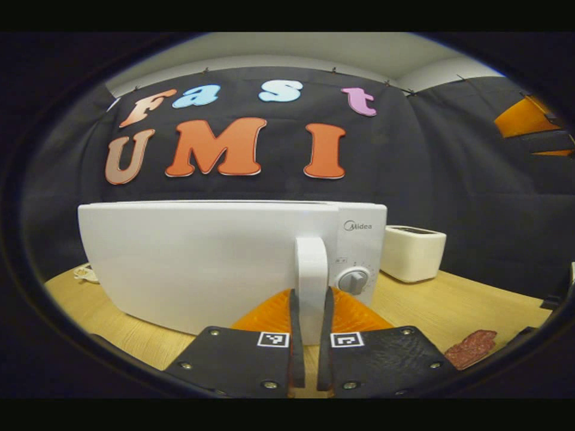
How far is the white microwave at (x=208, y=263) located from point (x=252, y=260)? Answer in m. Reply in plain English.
A straight line from the white microwave at (x=208, y=263) to point (x=252, y=260) would be 0.038 m long.
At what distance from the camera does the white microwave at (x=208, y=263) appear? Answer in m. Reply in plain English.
In camera coordinates, the white microwave at (x=208, y=263) has a depth of 0.144 m.
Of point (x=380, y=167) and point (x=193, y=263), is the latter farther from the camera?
Nope
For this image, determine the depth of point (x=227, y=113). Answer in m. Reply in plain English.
The z-distance from the camera to point (x=227, y=113) is 0.644 m.
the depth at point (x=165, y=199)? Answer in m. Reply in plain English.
Point (x=165, y=199) has a depth from the camera of 0.647 m.
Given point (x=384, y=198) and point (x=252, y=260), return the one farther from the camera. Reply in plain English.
Looking at point (x=384, y=198) and point (x=252, y=260), the one further back is point (x=384, y=198).
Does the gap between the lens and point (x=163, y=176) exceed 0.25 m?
Yep
